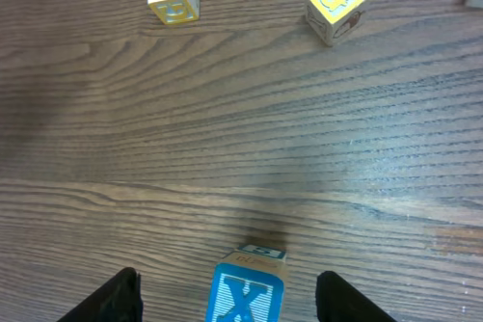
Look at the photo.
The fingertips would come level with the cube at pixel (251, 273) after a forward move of 2.7 centimeters.
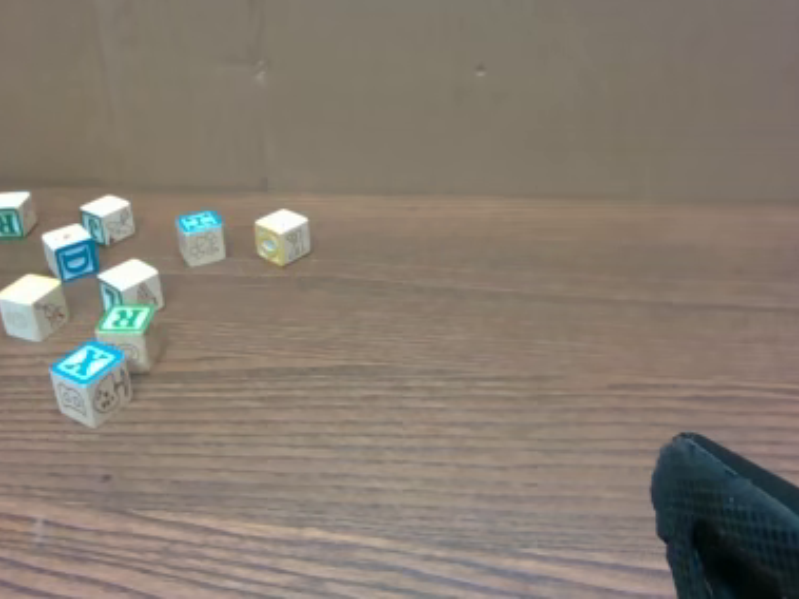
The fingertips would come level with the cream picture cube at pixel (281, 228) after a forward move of 39.2 centimeters.
